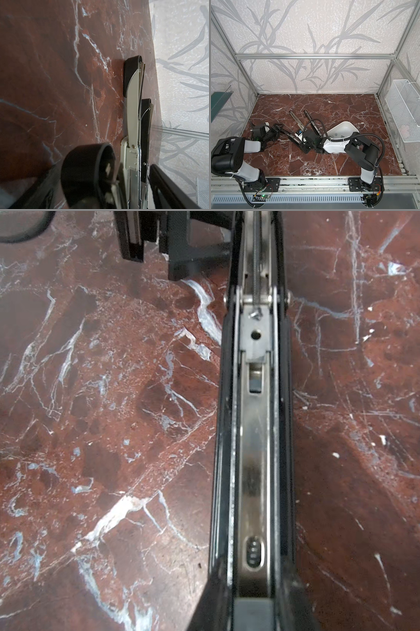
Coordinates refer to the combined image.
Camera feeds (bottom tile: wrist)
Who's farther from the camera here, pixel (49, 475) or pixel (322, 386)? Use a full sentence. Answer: Ranking pixel (49, 475) and pixel (322, 386) by depth, the farther comes out as pixel (49, 475).
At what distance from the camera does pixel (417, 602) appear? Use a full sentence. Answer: The distance between the camera and pixel (417, 602) comes out to 10.1 centimetres.
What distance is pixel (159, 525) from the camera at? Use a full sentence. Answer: Judging by eye, pixel (159, 525) is 15.5 centimetres from the camera.
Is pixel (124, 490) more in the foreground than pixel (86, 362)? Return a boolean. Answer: true
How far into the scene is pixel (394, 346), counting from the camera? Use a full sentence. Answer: From the viewpoint of this photo, pixel (394, 346) is 13.8 centimetres away.
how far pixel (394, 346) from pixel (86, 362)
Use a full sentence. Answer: The straight-line distance between pixel (394, 346) and pixel (86, 362) is 21.9 centimetres.
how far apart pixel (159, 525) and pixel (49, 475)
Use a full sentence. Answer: A straight line from pixel (159, 525) to pixel (49, 475) would be 9.2 centimetres long.
